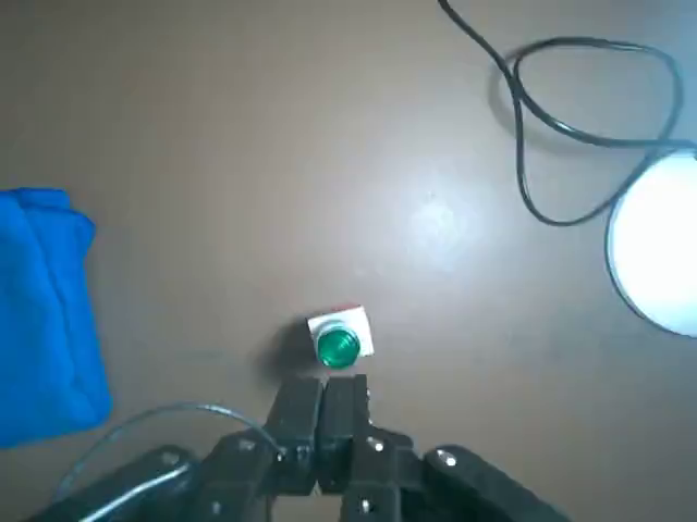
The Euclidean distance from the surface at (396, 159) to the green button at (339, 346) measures 14.7 centimeters.
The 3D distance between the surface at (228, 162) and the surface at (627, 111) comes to 29.5 centimeters.
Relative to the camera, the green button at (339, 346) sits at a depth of 23.7 centimeters.
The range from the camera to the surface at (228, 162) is 30.7 centimeters.
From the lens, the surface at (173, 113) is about 30.5 centimeters away.
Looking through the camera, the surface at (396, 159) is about 30.7 centimeters away.
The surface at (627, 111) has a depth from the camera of 30.5 centimeters.
